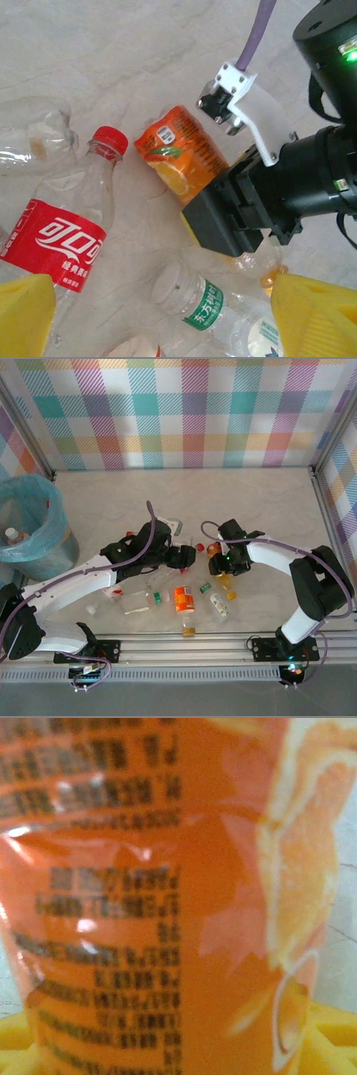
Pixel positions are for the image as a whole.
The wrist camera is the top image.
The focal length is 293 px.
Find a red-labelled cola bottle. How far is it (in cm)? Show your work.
Location: (65, 238)
Edge pixels: (21, 217), (99, 250)
Size in the image = sqrt((99 - 21)^2 + (250 - 217)^2) = 85 px
Physical size ≈ 5.8 cm
Depth = focal length * physical size / size in the image = 293 * 5.8 / 85 = 20.0 cm
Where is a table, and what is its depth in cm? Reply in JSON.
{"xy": [143, 223], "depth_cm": 27.9}
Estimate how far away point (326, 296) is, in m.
0.073
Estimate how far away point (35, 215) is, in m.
0.198
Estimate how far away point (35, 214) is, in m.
0.198
